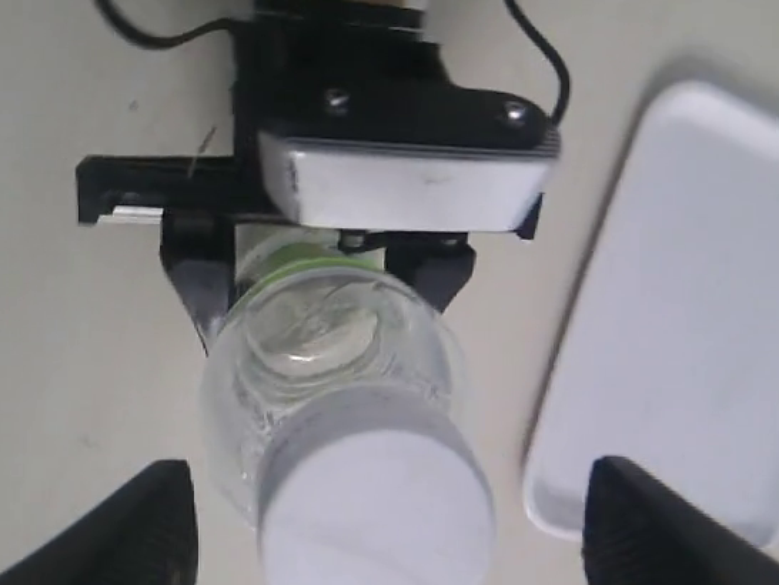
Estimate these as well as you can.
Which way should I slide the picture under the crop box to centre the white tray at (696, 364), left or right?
Left
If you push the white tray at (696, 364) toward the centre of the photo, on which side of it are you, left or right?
Right
